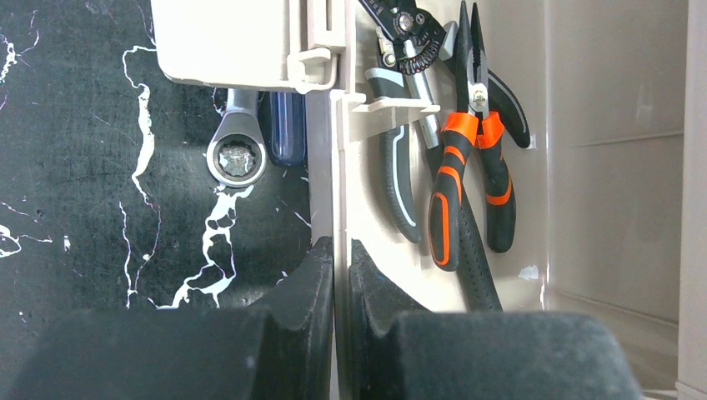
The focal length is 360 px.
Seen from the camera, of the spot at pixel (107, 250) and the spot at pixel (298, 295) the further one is the spot at pixel (107, 250).
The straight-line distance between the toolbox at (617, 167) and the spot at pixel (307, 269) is 0.196 meters.
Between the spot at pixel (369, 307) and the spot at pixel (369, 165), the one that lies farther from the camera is the spot at pixel (369, 165).
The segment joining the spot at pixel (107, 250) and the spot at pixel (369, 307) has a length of 0.171 meters.
